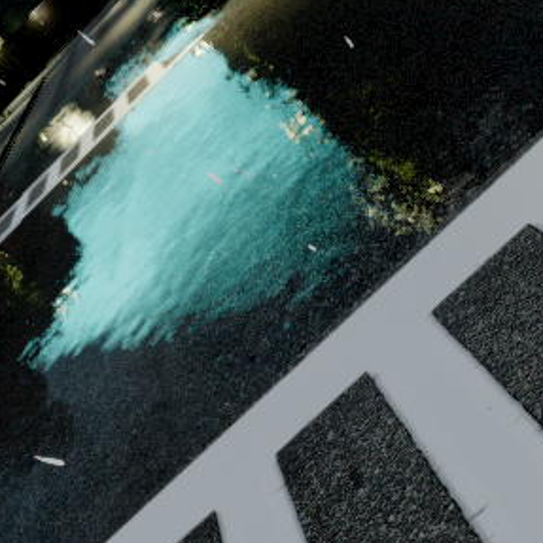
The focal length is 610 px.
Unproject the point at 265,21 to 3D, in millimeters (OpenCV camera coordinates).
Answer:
(-112, -5003, 11421)

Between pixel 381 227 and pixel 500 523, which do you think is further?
pixel 381 227

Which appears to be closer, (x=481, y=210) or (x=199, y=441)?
(x=481, y=210)

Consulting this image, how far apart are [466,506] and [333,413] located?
1.08 metres

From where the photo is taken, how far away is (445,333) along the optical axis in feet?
13.1

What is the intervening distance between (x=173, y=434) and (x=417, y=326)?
229cm

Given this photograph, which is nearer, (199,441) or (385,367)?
(385,367)

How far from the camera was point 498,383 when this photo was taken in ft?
11.7

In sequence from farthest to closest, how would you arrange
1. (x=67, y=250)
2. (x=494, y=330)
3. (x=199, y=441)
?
(x=67, y=250) > (x=199, y=441) > (x=494, y=330)

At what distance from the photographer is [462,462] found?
3.45 metres

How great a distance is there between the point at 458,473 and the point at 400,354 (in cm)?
87

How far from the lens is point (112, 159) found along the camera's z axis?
12926 mm

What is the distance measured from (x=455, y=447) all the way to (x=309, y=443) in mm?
1014

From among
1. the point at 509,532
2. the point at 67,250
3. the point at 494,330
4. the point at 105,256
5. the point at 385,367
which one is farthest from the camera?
the point at 67,250

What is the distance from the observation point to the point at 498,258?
4054mm

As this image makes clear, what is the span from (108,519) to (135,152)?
27.0ft

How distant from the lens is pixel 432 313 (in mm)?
4158

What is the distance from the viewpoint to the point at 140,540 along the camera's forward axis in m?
4.77

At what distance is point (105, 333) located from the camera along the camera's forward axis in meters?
7.44

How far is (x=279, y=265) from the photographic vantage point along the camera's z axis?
18.8ft

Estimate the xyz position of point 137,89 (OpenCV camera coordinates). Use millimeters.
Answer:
(-3840, -5210, 16309)

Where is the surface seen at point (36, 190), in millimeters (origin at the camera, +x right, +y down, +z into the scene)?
(-6953, -2442, 17097)

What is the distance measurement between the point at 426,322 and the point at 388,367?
0.38 meters
